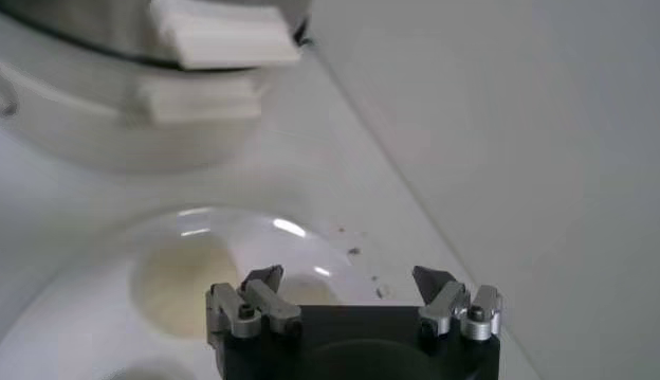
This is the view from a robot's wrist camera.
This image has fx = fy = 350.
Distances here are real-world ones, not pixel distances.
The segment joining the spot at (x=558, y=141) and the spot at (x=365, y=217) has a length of 8.7 inches.
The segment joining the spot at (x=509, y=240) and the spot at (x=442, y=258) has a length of 3.3 inches.
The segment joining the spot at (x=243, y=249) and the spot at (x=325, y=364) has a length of 8.5 inches.
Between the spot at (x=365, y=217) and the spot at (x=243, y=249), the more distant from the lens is the spot at (x=365, y=217).
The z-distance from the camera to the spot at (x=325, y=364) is 4.9 inches.
